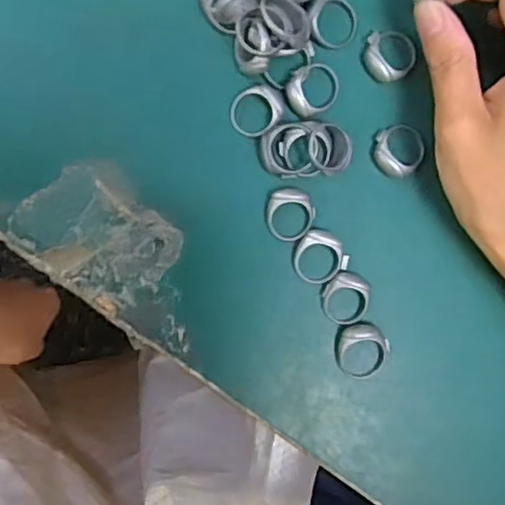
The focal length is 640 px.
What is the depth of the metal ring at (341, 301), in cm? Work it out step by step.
Edges: (345, 271), (345, 325)
Actual size ≈ 2.4 cm
Size in the image = 325 - 271 = 54 px
Depth = focal length · actual size / size in the image = 640 · 2.4 / 54 = 28.4 cm
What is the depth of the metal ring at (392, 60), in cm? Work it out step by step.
Edges: (361, 57), (417, 57)
Actual size ≈ 2.5 cm
Size in the image = 417 - 361 = 56 px
Depth = focal length · actual size / size in the image = 640 · 2.5 / 56 = 28.6 cm
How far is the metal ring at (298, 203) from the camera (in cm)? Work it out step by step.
Edges: (289, 187), (289, 242)
Actual size ≈ 2.4 cm
Size in the image = 242 - 187 = 55 px
Depth = focal length · actual size / size in the image = 640 · 2.4 / 55 = 27.9 cm
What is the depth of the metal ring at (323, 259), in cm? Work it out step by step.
Edges: (295, 273), (340, 242)
Actual size ≈ 2.4 cm
Size in the image = √((340 - 295)² + (273 - 242)²) = 55 px
Depth = focal length · actual size / size in the image = 640 · 2.4 / 55 = 27.9 cm
